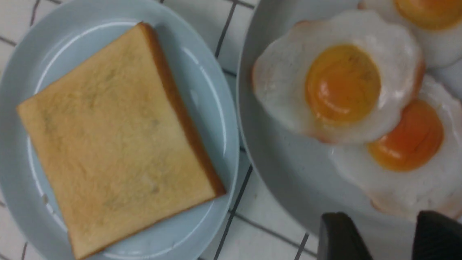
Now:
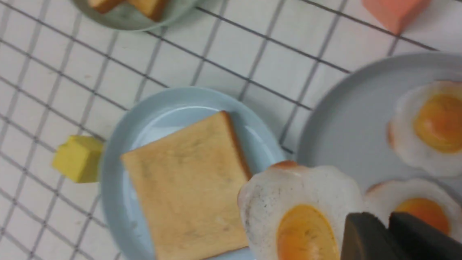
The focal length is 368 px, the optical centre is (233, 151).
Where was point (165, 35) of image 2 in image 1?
out of view
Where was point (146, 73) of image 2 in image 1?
out of view
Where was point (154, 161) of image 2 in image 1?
[55, 109]
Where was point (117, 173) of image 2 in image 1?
[17, 133]
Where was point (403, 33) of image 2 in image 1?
out of view
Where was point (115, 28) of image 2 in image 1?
out of view
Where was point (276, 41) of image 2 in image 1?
out of view
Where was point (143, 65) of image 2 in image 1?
out of view
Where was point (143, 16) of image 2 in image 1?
out of view
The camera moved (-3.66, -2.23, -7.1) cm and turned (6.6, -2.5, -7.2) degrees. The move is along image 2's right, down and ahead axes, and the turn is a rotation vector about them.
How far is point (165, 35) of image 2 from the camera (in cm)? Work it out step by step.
Same point in image 1: out of view, so can't triangulate
Estimated depth ≈ 35.3 cm
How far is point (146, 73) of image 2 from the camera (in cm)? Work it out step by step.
Same point in image 1: out of view, so can't triangulate
Estimated depth ≈ 36.1 cm
